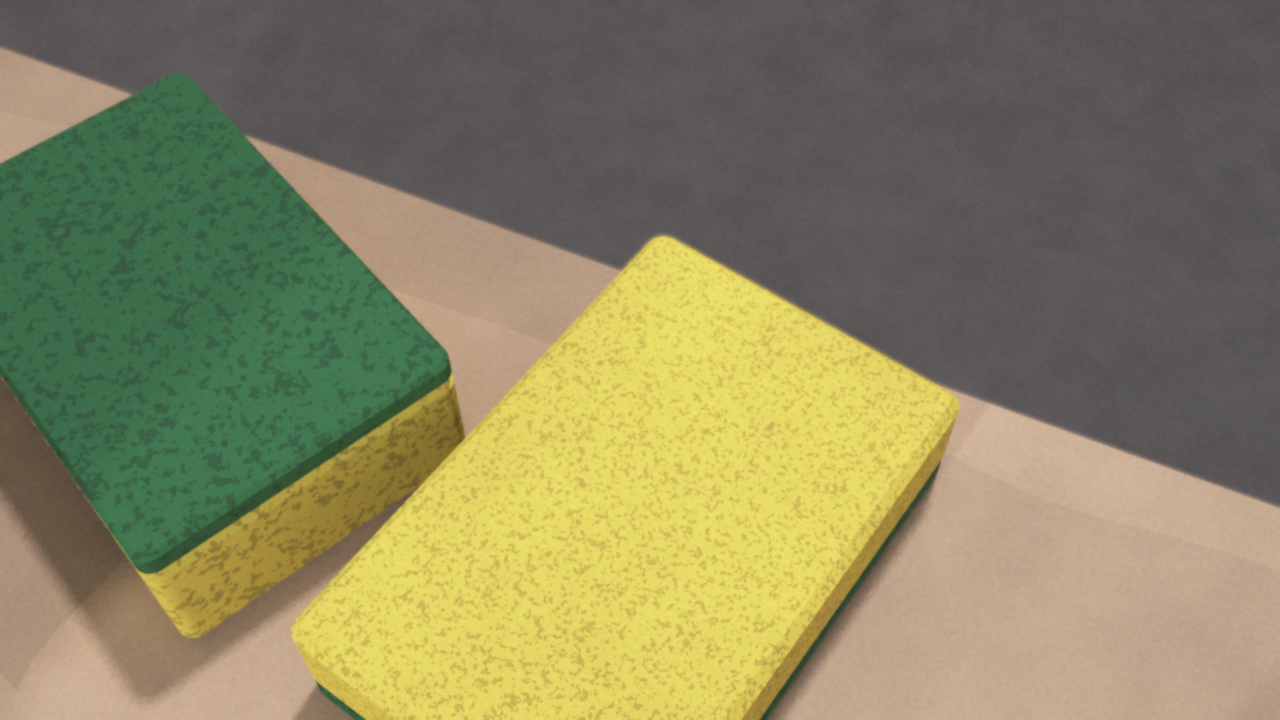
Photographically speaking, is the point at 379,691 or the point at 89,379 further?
the point at 89,379

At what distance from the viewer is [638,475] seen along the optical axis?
0.798 ft

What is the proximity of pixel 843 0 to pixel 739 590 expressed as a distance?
142.8cm

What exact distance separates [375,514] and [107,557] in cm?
5.2

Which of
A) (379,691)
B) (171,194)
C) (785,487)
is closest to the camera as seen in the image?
(379,691)

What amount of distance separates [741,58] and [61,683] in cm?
134.3

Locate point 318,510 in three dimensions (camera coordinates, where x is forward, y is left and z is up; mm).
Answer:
(251, 59, -27)

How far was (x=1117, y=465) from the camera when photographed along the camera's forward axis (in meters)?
0.274

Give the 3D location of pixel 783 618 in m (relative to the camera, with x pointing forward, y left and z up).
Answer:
(0.228, -0.024, -0.043)

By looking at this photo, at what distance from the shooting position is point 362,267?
0.261m

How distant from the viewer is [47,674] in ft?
0.820

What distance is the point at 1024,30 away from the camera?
5.049 ft

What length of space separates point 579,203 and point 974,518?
115.2cm

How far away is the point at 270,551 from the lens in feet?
0.817

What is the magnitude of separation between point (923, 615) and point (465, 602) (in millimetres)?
86

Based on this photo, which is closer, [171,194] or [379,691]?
[379,691]

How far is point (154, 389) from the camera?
24.5 centimetres

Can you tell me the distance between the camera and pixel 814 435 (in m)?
0.248

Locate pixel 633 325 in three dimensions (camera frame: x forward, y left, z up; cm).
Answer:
(26.2, 0.1, 0.7)

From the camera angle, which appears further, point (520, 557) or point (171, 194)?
point (171, 194)

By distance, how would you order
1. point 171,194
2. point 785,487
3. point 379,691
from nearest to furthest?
point 379,691 < point 785,487 < point 171,194

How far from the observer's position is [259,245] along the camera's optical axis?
26.4 cm

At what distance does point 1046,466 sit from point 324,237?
14.9 centimetres
